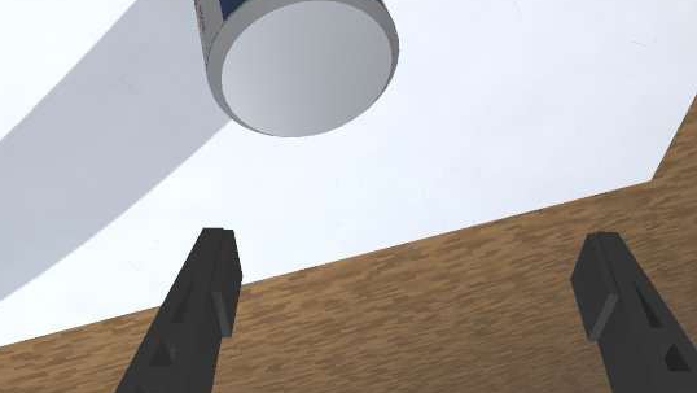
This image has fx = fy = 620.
Work out how far the point at (521,171) is from the can at pixel (292,36). Give it in millimeters. No need to be exact. Write numbers in words.
Answer: Three hundred fifty millimetres.
What is the distance between the camera and the can at pixel (292,36) in millimeters? No need to be exact. Write numbers in words.
Answer: One hundred ninety-three millimetres.
Between the point at (660,138) and the point at (364,284), which is at greater depth?
Answer: The point at (364,284).
Find the distance between the point at (338,305) and the camera. Give it in millimeters. No need to be exact. Write numbers in words.
Answer: One thousand nine hundred seventy-five millimetres.
